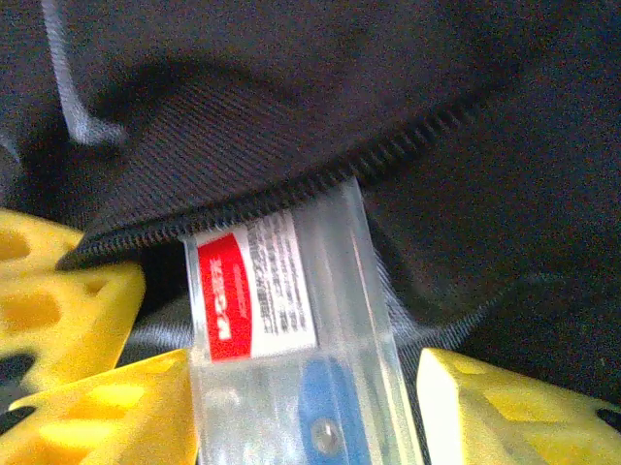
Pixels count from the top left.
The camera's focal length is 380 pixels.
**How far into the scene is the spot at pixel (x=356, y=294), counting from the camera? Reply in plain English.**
About 8.5cm from the camera.

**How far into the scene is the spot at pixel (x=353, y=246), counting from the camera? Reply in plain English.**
About 8.6cm from the camera.

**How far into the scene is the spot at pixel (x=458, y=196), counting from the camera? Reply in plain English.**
About 8.5cm from the camera.

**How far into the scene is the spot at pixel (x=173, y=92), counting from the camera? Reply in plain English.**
About 8.8cm from the camera.

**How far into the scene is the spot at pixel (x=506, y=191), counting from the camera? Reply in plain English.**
About 8.0cm from the camera.

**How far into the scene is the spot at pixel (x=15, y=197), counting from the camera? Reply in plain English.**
About 11.0cm from the camera.

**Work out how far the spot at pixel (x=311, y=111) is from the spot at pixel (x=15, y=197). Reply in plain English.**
Close to 9.2cm.

